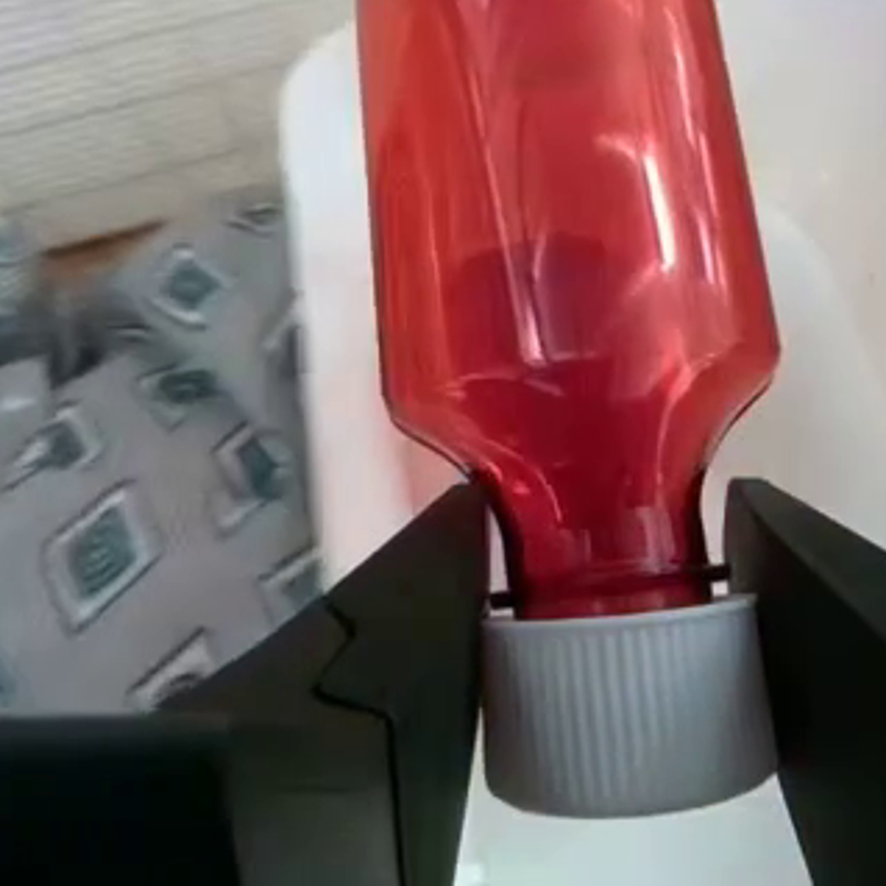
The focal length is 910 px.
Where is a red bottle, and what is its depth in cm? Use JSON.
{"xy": [580, 344], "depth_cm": 8.9}
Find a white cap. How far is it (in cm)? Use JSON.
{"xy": [631, 734], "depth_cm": 8.0}
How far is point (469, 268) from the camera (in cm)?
9.2
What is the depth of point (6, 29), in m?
0.199
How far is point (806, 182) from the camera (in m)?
0.241
